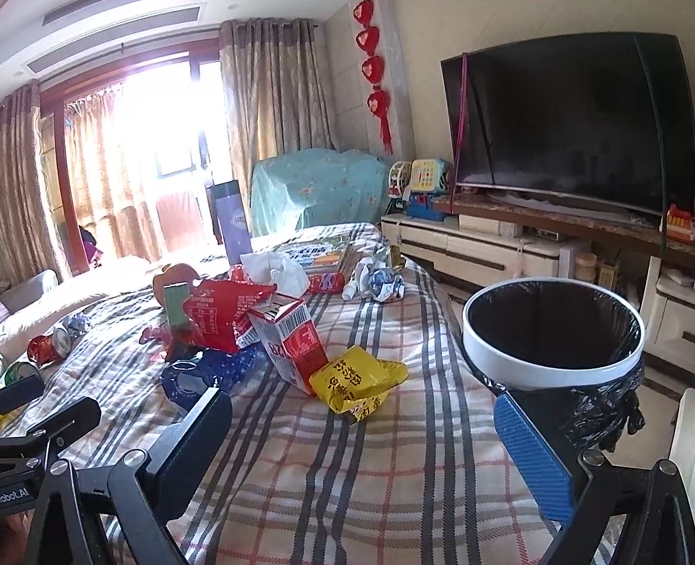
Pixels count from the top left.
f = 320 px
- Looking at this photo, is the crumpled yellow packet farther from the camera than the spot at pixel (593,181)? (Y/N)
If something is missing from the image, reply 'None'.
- N
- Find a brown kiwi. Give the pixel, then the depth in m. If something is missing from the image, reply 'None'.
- None
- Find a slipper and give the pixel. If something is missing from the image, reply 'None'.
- None
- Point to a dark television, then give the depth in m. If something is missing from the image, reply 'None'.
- (564,123), 0.92 m
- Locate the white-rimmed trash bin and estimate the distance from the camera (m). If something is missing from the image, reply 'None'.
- (554,373), 0.19 m
